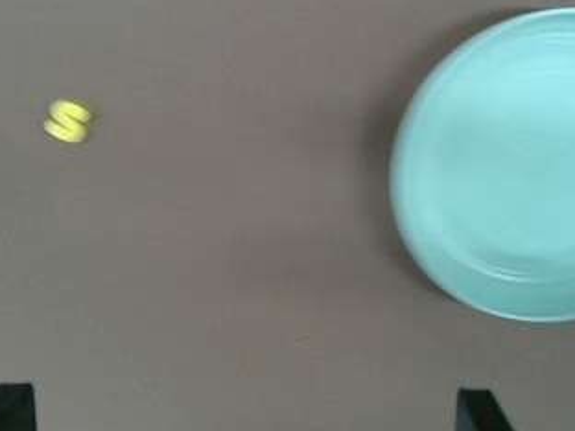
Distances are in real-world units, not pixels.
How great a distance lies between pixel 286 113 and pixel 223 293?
0.13 m

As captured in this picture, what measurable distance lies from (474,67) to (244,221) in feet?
0.57

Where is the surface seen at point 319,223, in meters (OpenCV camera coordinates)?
(0.021, 0.005, 0.464)

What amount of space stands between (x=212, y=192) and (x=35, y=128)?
0.12 m

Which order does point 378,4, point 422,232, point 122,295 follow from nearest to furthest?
1. point 378,4
2. point 422,232
3. point 122,295

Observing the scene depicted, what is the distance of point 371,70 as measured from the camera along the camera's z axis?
0.43 meters

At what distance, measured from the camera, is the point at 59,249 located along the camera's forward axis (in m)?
0.47

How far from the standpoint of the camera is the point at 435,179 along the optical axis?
1.448 ft

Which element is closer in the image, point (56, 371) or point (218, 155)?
point (218, 155)

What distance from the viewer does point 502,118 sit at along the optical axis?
0.43 m

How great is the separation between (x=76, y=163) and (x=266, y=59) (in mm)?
137

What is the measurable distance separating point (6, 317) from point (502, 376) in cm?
34.1

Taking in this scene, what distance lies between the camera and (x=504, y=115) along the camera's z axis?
0.43 m

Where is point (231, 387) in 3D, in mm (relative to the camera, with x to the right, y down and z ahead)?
(-39, 118, 508)

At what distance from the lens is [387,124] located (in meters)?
0.44

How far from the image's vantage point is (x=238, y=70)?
0.43m

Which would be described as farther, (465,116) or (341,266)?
(341,266)

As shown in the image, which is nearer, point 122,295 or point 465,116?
point 465,116

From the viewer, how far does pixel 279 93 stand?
43.3 centimetres

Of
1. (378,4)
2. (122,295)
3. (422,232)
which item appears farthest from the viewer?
(122,295)

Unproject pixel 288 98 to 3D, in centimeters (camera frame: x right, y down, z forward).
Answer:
(0.1, -7.2, 43.5)

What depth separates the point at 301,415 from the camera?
1.693 feet

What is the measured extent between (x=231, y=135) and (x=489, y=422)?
13.01 inches
